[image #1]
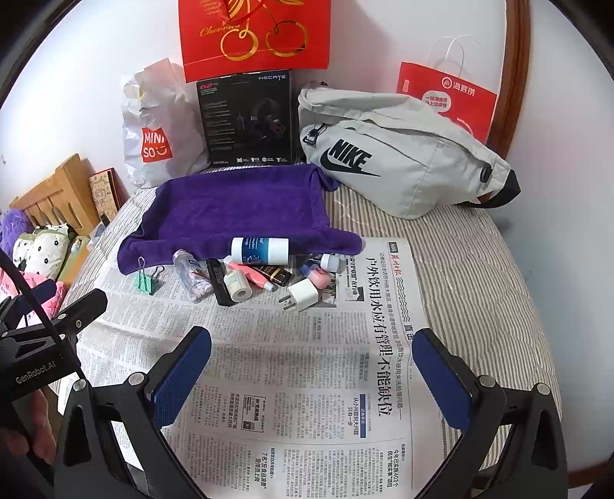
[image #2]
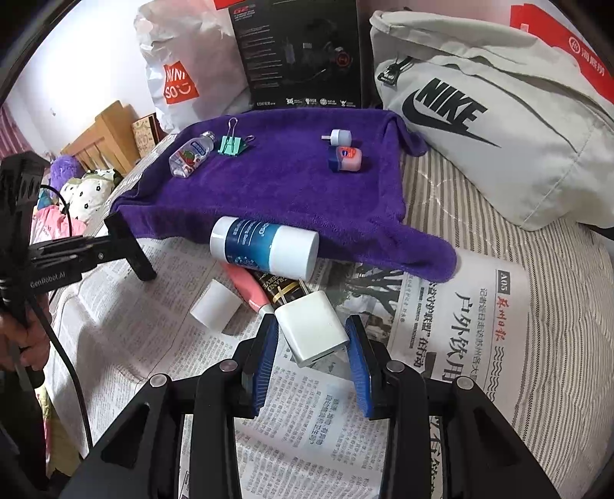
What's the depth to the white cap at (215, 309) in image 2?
It's 15.2 centimeters away.
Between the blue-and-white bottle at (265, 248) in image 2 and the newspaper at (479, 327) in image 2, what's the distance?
The distance is about 16.4 centimeters.
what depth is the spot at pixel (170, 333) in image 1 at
Roughly 25.1 centimeters.
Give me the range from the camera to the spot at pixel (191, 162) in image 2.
27.4 centimeters, roughly.
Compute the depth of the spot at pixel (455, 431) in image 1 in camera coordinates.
Looks like 17.5 centimeters.
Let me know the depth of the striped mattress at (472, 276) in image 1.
About 31.9 centimeters from the camera.
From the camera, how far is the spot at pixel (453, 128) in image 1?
Looks like 27.6 centimeters.
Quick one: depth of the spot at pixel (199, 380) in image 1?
It's about 21.4 centimeters away.
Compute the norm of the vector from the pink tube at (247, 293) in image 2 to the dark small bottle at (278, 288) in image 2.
About 2.4 centimeters, straight-line.
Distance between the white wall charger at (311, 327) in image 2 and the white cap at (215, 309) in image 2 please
About 8.2 centimeters.
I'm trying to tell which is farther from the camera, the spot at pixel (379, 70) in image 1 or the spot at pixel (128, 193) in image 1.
The spot at pixel (128, 193) in image 1, by depth.
